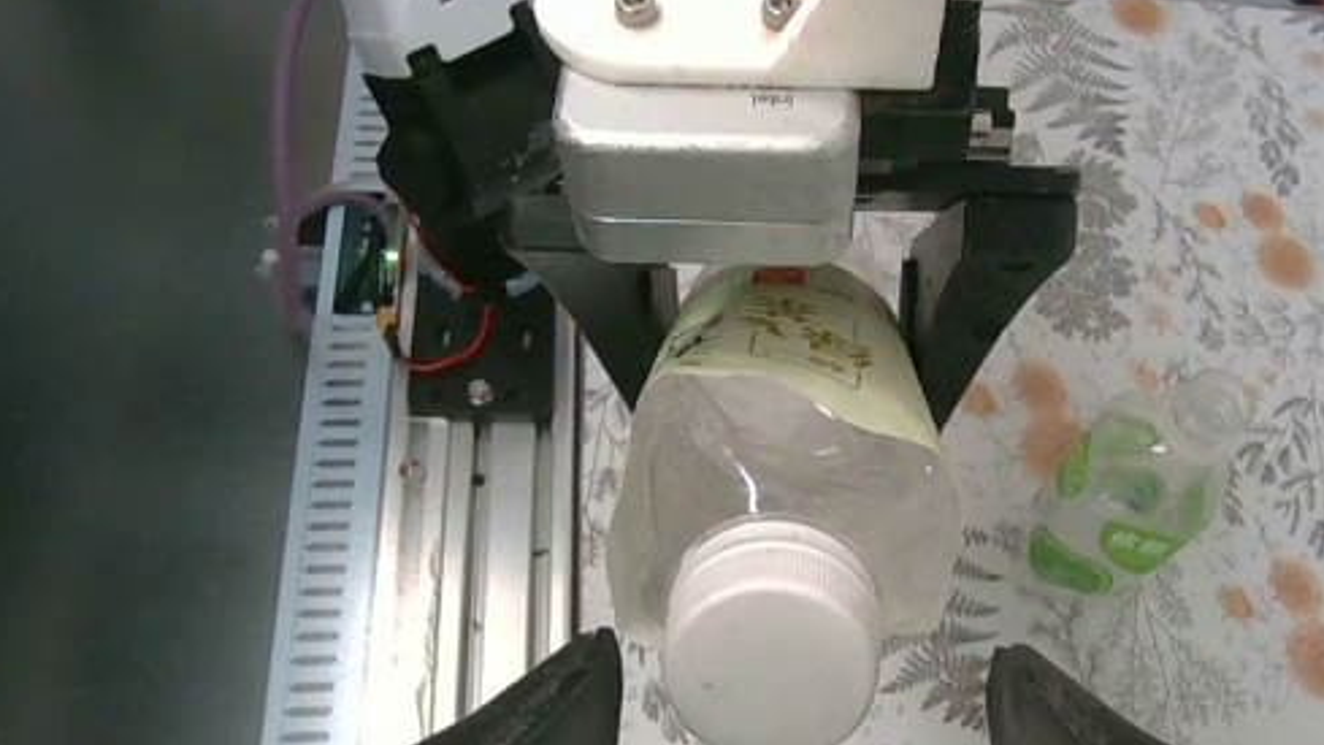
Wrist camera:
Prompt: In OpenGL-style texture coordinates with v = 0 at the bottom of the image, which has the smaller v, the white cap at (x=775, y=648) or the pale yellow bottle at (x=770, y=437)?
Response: the white cap

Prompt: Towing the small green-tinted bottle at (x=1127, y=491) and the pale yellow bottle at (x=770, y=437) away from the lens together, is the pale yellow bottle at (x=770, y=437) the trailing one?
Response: yes

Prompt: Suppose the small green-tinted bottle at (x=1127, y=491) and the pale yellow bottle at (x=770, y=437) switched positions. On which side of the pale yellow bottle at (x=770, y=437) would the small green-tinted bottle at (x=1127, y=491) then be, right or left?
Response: left

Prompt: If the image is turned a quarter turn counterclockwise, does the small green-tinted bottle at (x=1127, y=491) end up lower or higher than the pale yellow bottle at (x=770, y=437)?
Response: higher

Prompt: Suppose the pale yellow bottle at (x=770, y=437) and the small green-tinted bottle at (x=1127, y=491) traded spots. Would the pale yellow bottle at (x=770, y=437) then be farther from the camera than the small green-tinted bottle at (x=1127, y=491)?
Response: yes

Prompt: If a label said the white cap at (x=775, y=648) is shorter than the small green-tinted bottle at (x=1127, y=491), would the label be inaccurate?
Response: no

